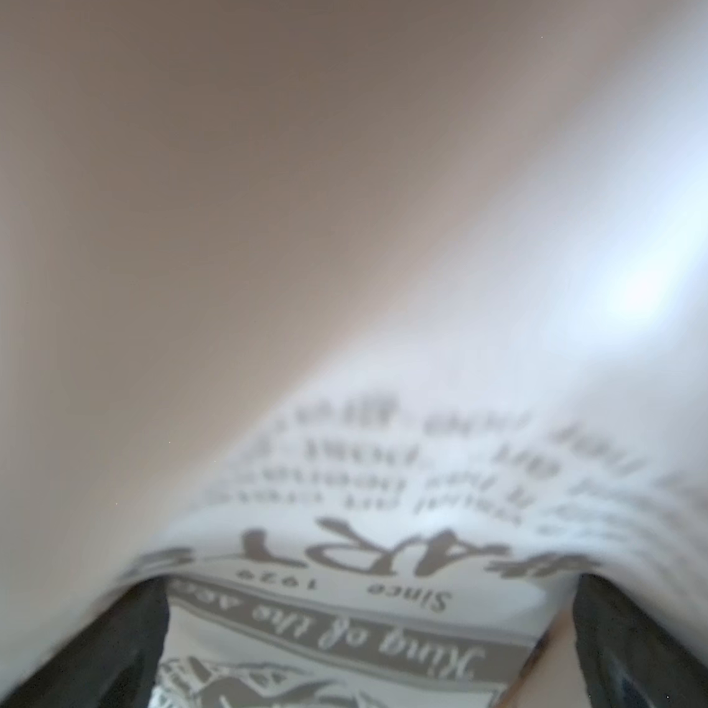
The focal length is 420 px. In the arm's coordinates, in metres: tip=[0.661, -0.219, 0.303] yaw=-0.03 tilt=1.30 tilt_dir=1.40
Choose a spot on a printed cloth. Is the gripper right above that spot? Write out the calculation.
Printed cloth: pixel (374, 637)
Going straight down, the gripper lands at: (376, 594)
Gap right in the picture ≈ 0.006 m
Gap up in the picture ≈ -0.004 m
Picture right, in the arm's axes = (cos(yaw), sin(yaw)) = (cos(-0.03), sin(-0.03)) = (1.000, -0.030)
Picture up, in the arm's axes = (-sin(yaw), cos(yaw)) = (0.030, 1.000)
Move = gap right × picture right + gap up × picture up = 0.006 × (1.000, -0.030) + (-0.004) × (0.030, 1.000) = (0.006, -0.004) m
Target = tip + move = (0.661, -0.219) + (0.006, -0.004) = (0.667, -0.223) m
Length of the move = √(0.006² + (-0.004)²) = 0.007 m
Lined up (within 0.02 m)? 0.007 < 0.02, so yes
